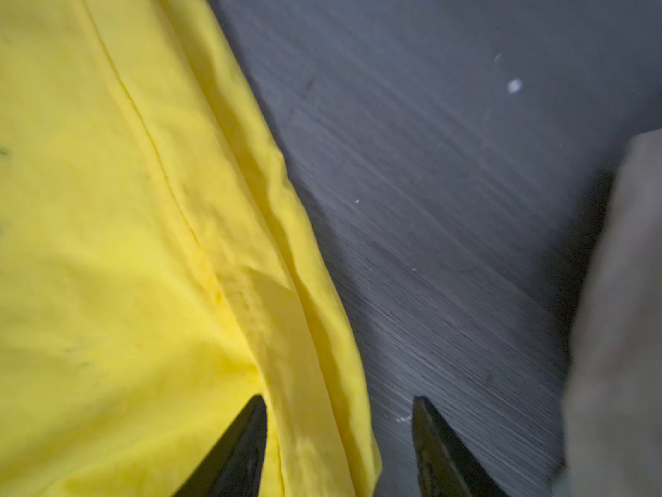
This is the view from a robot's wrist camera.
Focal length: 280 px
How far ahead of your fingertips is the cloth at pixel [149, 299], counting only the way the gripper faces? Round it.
0.06m.
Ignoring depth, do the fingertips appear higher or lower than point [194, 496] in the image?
Higher.
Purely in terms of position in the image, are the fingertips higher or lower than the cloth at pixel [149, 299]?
Lower.
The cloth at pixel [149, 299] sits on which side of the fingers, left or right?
Left.
